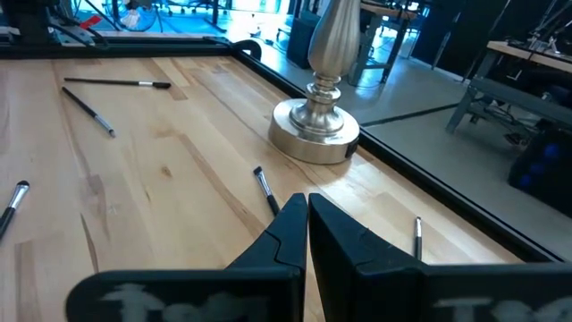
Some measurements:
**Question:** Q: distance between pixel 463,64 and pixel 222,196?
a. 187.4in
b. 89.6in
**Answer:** a.

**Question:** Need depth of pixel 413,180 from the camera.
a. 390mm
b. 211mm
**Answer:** a.

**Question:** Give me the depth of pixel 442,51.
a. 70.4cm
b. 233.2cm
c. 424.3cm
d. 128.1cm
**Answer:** c.

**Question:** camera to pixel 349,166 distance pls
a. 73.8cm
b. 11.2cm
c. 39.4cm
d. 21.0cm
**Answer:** c.

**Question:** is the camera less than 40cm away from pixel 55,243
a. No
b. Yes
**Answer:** b.

